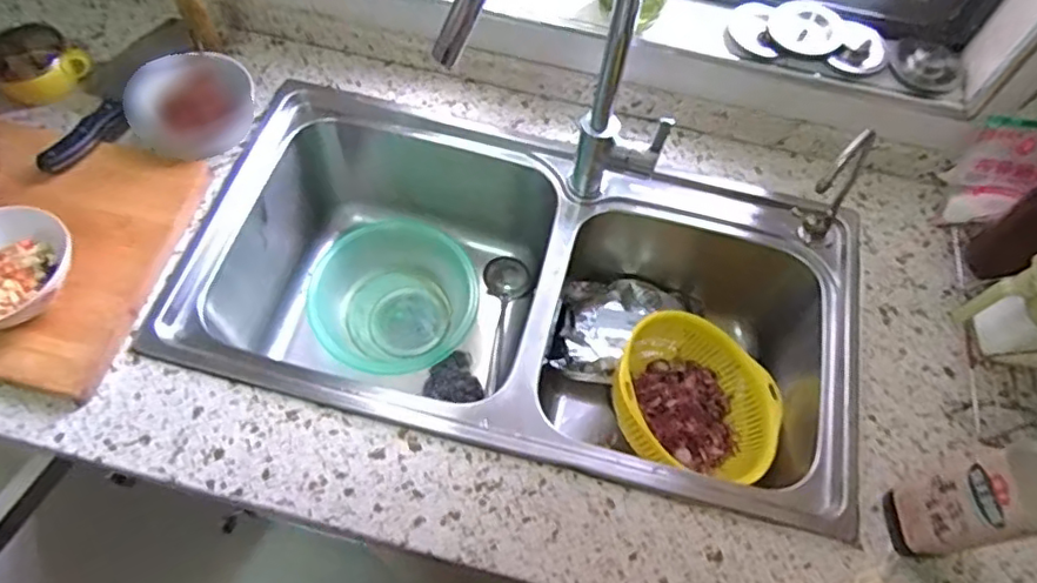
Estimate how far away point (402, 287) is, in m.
0.888
